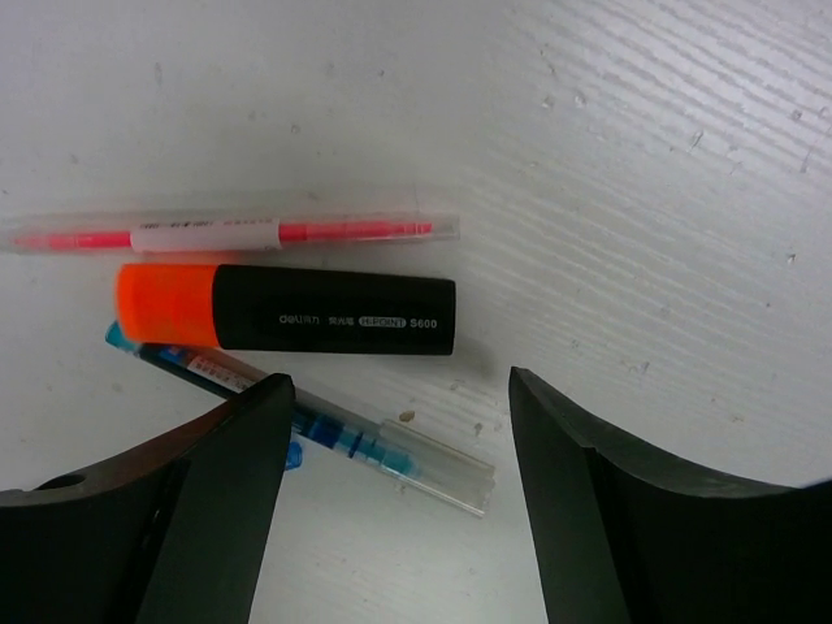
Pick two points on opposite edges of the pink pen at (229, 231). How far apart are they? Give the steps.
True size ≈ 1.1 cm
Endpoints: (229, 216), (229, 250)
Apparent size = 250 - 216 = 34 px
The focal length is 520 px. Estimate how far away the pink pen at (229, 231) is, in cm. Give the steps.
Depth = focal length * true size / apparent size = 520 * 1.1 / 34 = 16.8 cm
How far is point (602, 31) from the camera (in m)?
0.134
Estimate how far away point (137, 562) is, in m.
0.069
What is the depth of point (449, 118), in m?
0.145
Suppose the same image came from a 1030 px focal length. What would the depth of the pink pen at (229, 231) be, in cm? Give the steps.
Depth = focal length * true size / apparent size = 1030 * 1.1 / 34 = 33.3 cm
